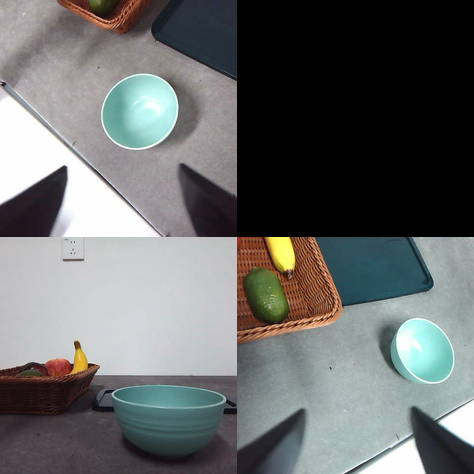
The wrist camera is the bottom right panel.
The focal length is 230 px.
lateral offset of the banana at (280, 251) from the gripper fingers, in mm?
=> 122 millimetres to the left, approximately.
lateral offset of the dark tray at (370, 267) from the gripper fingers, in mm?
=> 23 millimetres to the right, approximately.
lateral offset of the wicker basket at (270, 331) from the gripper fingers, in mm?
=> 115 millimetres to the left, approximately.
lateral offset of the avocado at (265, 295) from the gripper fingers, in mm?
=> 123 millimetres to the left, approximately.
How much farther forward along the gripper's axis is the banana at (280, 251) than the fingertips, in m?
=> 0.283 metres.
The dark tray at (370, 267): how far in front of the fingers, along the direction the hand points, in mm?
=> 408 millimetres from the fingertips.
